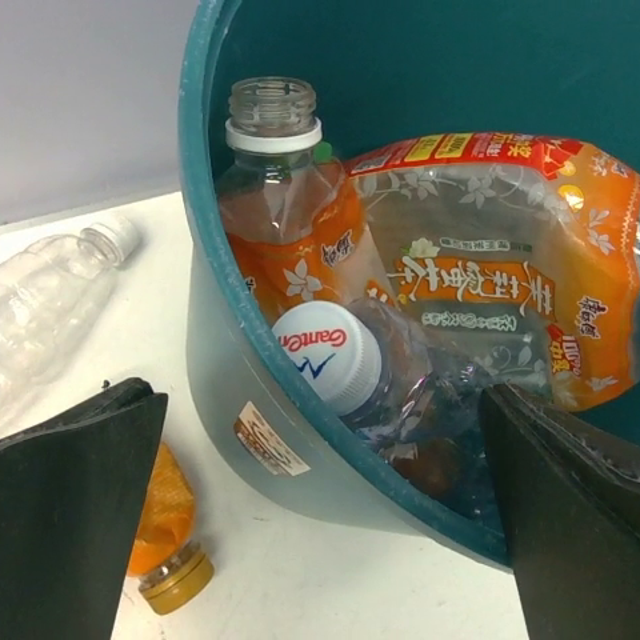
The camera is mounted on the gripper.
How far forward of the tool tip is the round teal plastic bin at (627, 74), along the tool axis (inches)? 6.4 in along the approach axis.
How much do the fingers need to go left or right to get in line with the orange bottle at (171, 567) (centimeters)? Should be 8.6 cm to the left.
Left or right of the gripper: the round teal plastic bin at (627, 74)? The round teal plastic bin at (627, 74)? right.
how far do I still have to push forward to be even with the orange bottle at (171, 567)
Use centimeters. About 1.9 cm.
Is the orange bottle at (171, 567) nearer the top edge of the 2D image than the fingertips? No.
